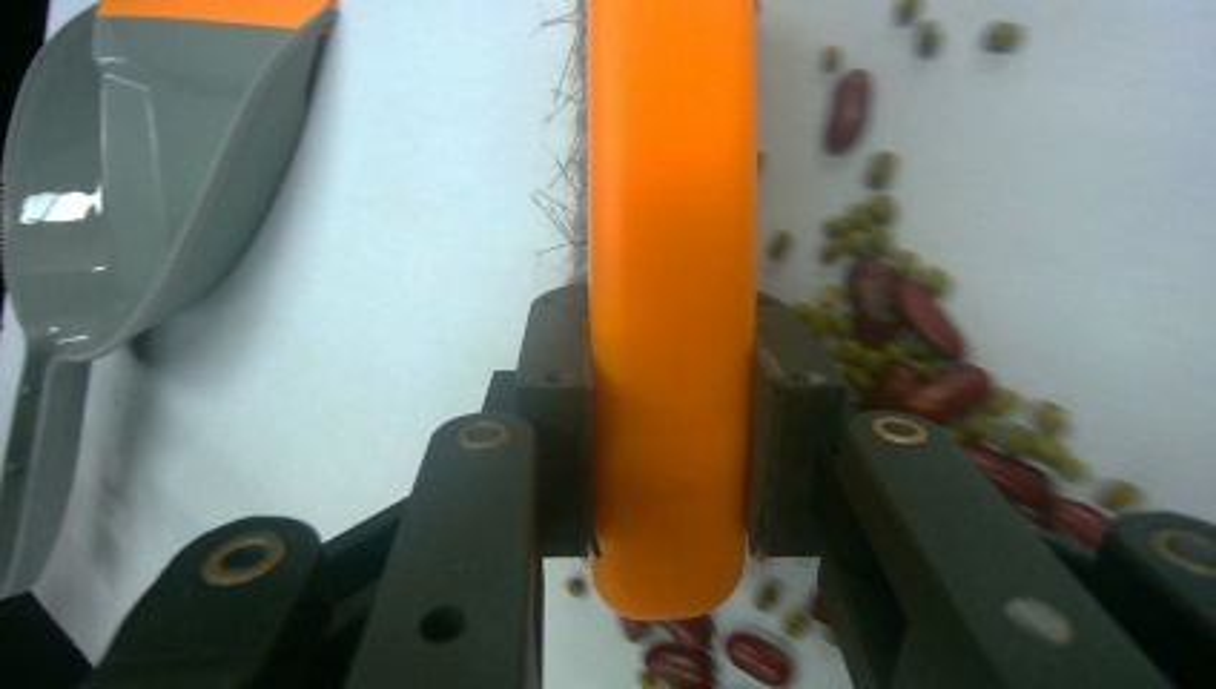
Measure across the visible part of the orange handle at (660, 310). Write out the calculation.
Physical span: about 2.1 cm
Endpoints: (592, 310), (752, 310)
Span in the image = 752 - 592 = 160 px
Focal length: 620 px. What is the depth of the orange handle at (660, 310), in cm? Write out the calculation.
Distance = focal length * physical span / span in the image = 620 * 2.1 / 160 = 8.1 cm
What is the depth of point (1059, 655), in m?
0.045
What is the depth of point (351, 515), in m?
0.194
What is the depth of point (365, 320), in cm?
19.2
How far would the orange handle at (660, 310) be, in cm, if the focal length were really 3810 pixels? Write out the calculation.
Distance = focal length * physical span / span in the image = 3810 * 2.1 / 160 = 50.0 cm
